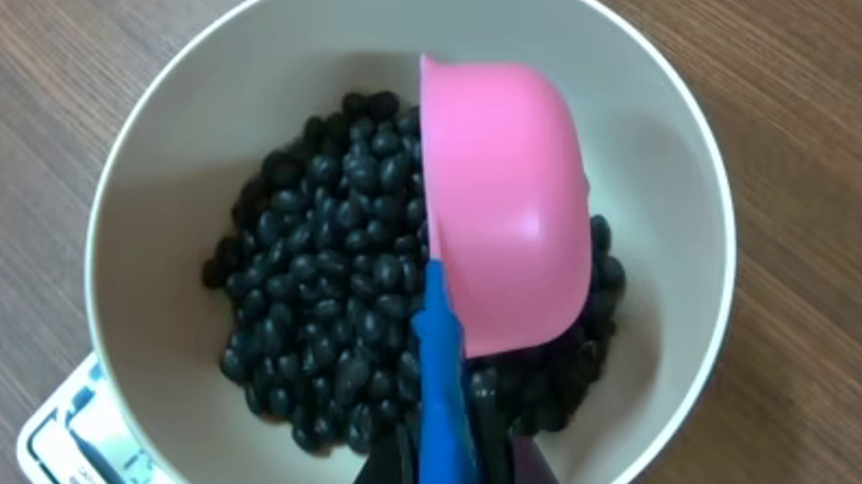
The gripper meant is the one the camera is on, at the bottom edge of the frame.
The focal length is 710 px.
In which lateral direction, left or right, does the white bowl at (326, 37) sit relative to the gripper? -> left
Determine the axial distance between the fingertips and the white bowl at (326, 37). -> around 161mm
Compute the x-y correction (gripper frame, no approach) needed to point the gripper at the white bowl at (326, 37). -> left: 45mm; up: 28mm
